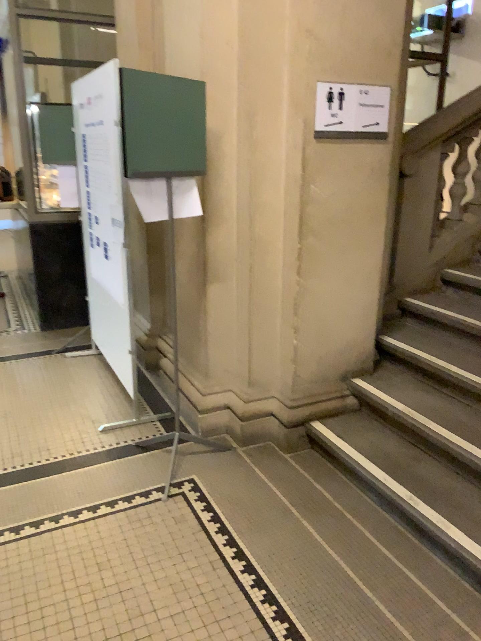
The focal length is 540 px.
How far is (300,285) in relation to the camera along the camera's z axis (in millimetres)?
2707

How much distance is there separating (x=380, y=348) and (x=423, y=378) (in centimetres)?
30

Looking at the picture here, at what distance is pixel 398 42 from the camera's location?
268 centimetres

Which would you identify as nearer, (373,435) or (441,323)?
(373,435)

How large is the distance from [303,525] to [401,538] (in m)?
0.40

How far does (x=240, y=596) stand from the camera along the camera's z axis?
1908mm

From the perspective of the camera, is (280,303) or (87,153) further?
(87,153)

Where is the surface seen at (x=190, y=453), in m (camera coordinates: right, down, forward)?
(-0.27, 0.70, 2.80)

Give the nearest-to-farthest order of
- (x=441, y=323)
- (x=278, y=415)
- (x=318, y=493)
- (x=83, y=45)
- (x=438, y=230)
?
(x=318, y=493)
(x=278, y=415)
(x=441, y=323)
(x=438, y=230)
(x=83, y=45)

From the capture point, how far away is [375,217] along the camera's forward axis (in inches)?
109

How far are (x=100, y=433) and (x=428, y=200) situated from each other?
249 centimetres

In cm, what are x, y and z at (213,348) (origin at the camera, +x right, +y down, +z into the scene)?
(-16, 16, 293)

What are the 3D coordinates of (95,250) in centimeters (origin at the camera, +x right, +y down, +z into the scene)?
(-99, -46, 362)

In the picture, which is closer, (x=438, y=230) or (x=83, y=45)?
(x=438, y=230)

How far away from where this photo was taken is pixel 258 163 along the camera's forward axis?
262 cm

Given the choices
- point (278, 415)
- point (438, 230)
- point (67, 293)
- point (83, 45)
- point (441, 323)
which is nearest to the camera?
point (278, 415)

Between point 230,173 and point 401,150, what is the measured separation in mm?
1211

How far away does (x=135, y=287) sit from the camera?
111 inches

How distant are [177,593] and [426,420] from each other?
135 centimetres

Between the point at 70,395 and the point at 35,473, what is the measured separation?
3.12ft

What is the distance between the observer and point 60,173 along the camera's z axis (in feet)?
14.4

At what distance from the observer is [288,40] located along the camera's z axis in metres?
2.41

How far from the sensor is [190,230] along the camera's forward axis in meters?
2.74
